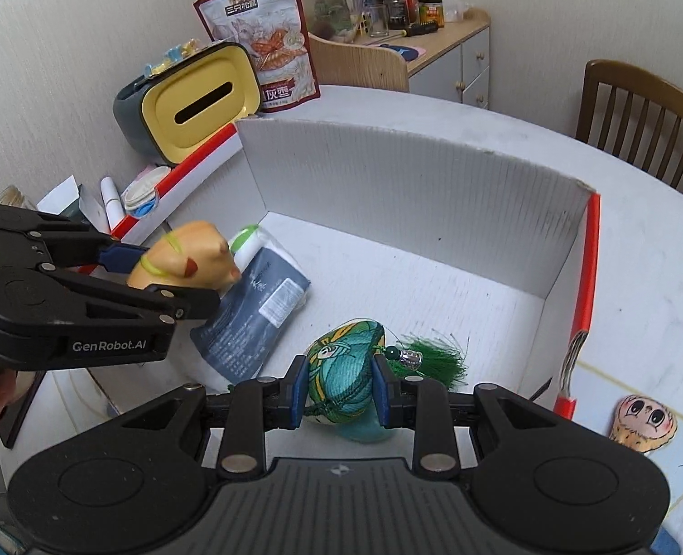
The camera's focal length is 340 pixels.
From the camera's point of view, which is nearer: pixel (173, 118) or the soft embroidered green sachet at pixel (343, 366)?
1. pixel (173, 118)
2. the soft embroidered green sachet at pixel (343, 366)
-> 2
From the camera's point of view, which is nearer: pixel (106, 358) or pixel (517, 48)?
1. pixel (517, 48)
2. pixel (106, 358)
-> 2
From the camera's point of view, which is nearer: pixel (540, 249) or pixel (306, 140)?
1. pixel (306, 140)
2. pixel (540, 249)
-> 2
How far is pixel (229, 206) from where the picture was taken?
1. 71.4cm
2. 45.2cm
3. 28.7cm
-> 3
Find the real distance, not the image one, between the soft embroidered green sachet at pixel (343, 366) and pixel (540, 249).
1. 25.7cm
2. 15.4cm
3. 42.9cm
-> 2
